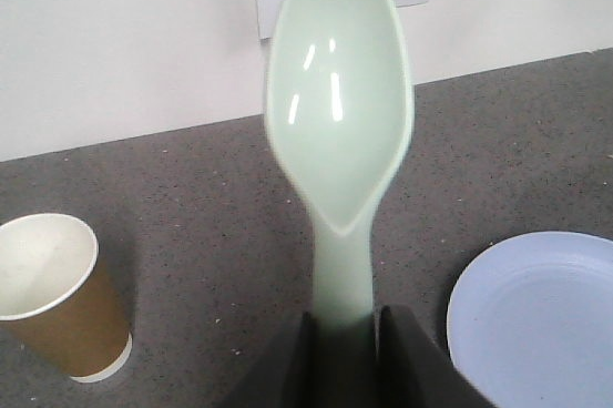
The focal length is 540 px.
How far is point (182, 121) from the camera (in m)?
0.659
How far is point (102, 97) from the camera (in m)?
0.608
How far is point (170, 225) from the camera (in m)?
0.564
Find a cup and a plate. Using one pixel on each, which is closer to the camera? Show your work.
Cup: pixel (60, 304), depth ≈ 35.4 cm
Plate: pixel (574, 332), depth ≈ 46.7 cm
Comparison: 35.4 < 46.7
Closer: cup
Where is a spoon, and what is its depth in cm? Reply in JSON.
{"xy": [338, 115], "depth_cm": 13.3}
